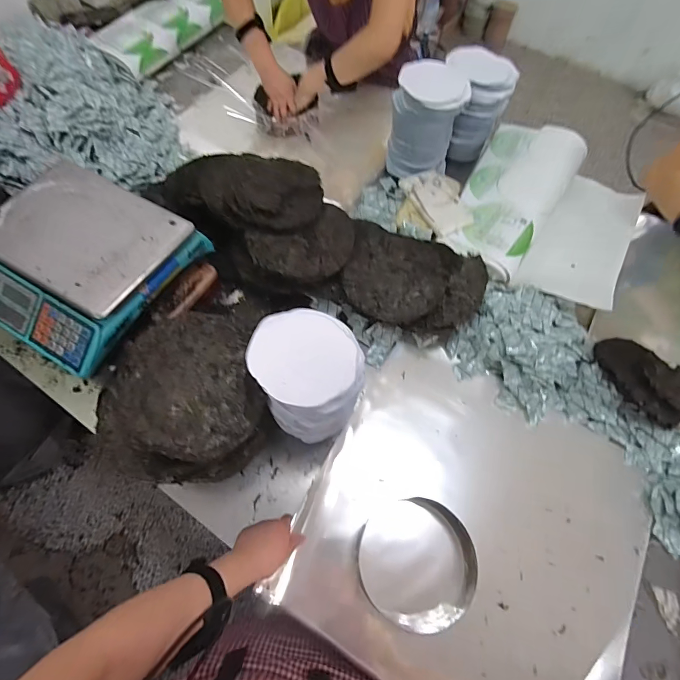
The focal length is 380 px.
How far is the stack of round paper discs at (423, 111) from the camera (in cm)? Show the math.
Opposite edges: (434, 59), (402, 178)
Actual size ≈ 29.2 cm
Apparent size = √((434 − 402)² + (178 − 59)²) = 123 px
Depth = focal length × actual size ÷ apparent size = 380 × 29.2 ÷ 123 = 90.2 cm
